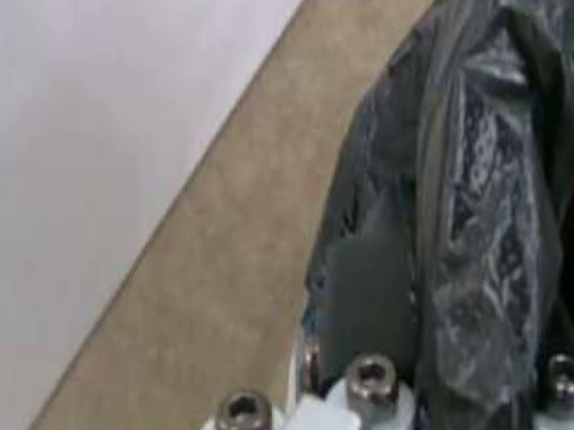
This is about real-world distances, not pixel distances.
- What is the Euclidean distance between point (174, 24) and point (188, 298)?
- roughly 17.8 cm
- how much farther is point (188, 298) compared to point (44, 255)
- About 11.4 cm further away.
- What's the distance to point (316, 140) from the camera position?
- About 63.8 cm from the camera.
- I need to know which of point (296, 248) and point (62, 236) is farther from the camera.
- The more distant is point (296, 248).
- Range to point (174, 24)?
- About 48.5 cm.
